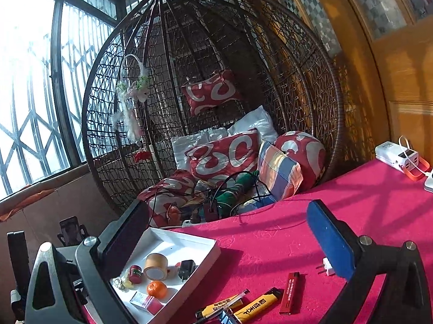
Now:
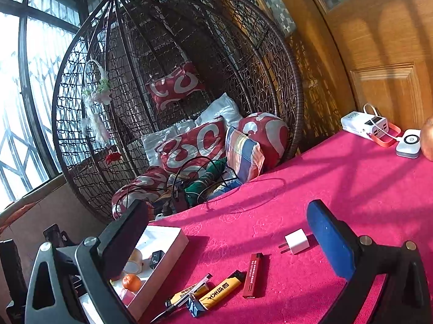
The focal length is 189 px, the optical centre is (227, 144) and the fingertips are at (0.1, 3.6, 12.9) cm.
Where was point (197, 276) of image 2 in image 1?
[230, 289]
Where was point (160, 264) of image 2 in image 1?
[194, 274]
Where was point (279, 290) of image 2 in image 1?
[314, 308]
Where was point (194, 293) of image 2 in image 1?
[229, 307]
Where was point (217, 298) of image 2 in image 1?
[253, 313]
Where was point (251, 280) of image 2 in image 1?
[288, 298]
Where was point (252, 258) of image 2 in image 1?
[289, 277]
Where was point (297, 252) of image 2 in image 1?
[331, 274]
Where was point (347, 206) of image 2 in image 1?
[378, 233]
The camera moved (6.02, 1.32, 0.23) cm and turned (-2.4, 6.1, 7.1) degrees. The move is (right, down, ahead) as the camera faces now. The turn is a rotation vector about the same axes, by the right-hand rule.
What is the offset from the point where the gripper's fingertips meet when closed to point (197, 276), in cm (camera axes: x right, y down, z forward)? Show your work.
Match in image 1: (230, 289)
Lens distortion: too large to triangulate
Estimated depth ≈ 26.4 cm
Right of the camera ≈ -5.3 cm
Down from the camera ≈ 22.7 cm
From the fingertips = (right, down, depth) − fingertips = (-5.3, 22.7, 26.4) − (0.1, 3.6, 12.9) = (-5.4, 19.1, 13.5) cm
Is that point where the fingertips would close? no
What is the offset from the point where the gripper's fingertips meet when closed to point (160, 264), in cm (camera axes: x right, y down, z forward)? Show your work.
Match in image 1: (194, 274)
Lens distortion: too large to triangulate
Estimated depth ≈ 27.5 cm
Right of the camera ≈ -12.2 cm
Down from the camera ≈ 21.6 cm
From the fingertips = (right, down, depth) − fingertips = (-12.2, 21.6, 27.5) − (0.1, 3.6, 12.9) = (-12.3, 18.0, 14.6) cm
Is that point where the fingertips would close? no
